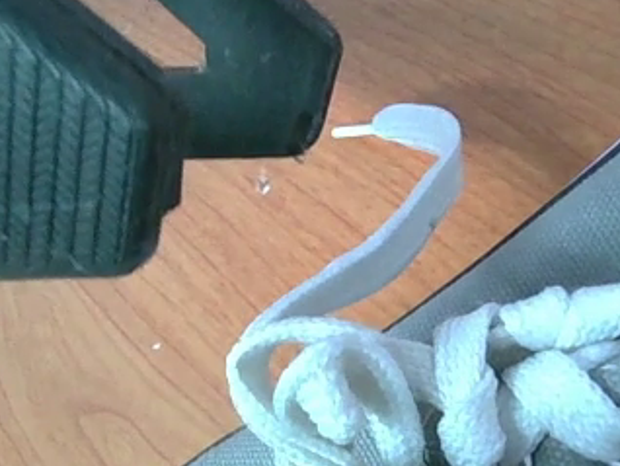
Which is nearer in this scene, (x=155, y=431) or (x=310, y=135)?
(x=310, y=135)

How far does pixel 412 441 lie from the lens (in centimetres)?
8.9

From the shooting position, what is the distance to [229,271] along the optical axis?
19.4 cm

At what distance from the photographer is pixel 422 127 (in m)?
0.17

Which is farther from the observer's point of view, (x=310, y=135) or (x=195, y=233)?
(x=195, y=233)

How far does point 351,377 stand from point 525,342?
21 millimetres

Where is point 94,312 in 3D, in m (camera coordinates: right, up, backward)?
(-0.059, -0.022, -0.216)

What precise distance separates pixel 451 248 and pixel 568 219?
4.5 centimetres

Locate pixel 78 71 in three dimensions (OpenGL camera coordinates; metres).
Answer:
(-0.016, 0.011, -0.055)

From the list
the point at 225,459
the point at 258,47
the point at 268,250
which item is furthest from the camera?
the point at 268,250

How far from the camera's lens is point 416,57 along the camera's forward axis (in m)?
0.18

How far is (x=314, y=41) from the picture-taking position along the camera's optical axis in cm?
8.4

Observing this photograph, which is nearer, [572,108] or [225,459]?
[225,459]

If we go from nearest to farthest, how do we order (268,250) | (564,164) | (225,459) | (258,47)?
(258,47)
(225,459)
(564,164)
(268,250)

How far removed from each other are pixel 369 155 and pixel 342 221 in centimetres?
1.7

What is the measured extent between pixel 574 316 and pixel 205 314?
0.12 meters

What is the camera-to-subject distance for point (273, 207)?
0.19 m

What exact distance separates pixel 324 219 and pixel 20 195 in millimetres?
125

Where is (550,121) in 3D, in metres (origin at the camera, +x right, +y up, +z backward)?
(0.051, 0.023, -0.157)

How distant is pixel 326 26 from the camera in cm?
8.5

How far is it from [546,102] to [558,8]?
23 millimetres

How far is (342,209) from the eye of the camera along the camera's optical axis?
18.0cm

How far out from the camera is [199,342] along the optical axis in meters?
0.19
